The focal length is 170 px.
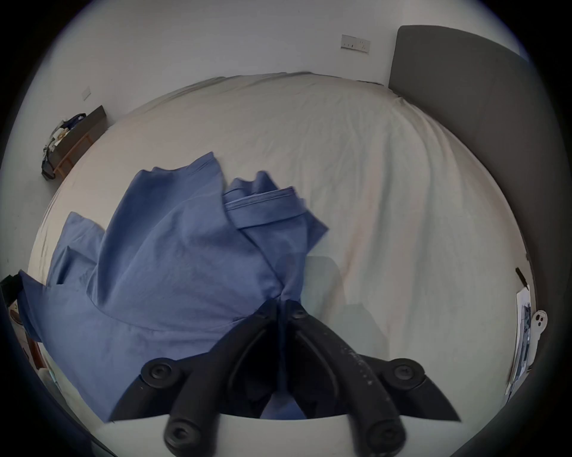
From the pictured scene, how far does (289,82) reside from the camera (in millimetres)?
442

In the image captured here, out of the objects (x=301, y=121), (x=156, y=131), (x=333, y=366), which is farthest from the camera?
(x=156, y=131)

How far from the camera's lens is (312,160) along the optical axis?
0.590 feet

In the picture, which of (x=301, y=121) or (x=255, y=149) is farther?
(x=301, y=121)

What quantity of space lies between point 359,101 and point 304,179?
369mm

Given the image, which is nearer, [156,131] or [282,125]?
[282,125]

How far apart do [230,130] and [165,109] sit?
0.512 m

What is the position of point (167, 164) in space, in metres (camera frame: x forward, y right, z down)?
(0.196, -0.174, -0.095)

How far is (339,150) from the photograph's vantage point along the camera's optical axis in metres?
0.192

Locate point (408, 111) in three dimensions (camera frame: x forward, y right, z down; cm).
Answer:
(34.2, 37.5, -36.1)

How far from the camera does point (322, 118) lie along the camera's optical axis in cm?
24.9

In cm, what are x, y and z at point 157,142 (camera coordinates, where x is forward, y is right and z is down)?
(24.6, -25.9, -17.5)

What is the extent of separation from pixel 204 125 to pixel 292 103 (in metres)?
0.187

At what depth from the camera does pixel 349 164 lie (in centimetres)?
17.6

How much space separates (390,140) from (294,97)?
251mm

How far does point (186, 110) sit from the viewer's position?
1.119ft

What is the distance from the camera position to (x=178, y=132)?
0.257 m

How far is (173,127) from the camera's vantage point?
27.9 cm

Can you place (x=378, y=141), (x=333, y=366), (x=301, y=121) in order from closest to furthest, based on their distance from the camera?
(x=333, y=366)
(x=378, y=141)
(x=301, y=121)

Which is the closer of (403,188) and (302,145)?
(403,188)

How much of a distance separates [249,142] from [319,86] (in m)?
0.427

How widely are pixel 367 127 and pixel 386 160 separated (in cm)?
10.2

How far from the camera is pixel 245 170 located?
0.569ft
